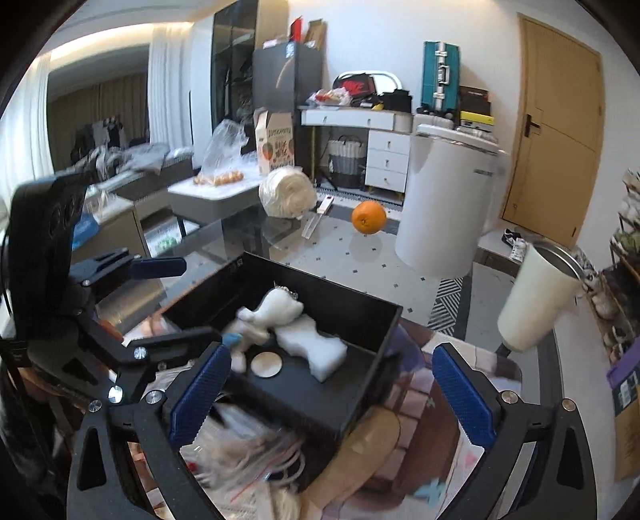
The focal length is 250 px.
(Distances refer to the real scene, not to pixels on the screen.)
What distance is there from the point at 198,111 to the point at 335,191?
2229 millimetres

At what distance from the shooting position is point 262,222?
19.53 inches

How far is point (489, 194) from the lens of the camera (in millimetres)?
291

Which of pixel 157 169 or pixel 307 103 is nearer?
pixel 157 169

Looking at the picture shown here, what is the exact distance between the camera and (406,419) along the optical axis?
0.612 ft

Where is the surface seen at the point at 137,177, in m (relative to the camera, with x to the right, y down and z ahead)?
(-1.343, -0.691, 1.196)

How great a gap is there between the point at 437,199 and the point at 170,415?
35.6 cm

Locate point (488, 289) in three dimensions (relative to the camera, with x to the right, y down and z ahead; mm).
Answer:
(259, 20, 348)

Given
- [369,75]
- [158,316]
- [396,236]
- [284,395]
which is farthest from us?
[369,75]

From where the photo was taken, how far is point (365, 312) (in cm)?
22.0

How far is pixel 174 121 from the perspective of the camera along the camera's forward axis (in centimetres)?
237.0

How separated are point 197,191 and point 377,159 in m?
1.390

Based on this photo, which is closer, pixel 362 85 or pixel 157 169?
pixel 157 169

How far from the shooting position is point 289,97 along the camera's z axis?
5.695ft

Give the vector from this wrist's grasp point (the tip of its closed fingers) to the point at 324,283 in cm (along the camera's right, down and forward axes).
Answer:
(-0.8, -3.1, 9.7)

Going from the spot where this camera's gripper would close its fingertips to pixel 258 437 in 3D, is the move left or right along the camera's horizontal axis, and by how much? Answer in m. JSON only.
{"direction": "left", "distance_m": 0.051}

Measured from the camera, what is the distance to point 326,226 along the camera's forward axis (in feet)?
1.595

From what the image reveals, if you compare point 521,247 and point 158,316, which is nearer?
point 158,316

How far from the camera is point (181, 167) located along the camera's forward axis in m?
1.521

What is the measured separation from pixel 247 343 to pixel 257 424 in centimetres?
9.7

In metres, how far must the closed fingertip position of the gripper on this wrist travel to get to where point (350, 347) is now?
0.125

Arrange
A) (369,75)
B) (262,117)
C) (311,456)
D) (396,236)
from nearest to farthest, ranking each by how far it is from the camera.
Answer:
(311,456) → (396,236) → (262,117) → (369,75)

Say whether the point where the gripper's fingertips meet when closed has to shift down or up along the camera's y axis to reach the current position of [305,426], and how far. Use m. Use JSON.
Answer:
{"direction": "down", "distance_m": 0.056}

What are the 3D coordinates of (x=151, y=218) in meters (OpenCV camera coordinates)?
(-1.425, -0.463, 1.515)

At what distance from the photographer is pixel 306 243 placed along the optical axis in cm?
43.1

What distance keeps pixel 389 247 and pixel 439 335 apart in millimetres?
207

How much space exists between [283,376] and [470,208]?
12.52 inches
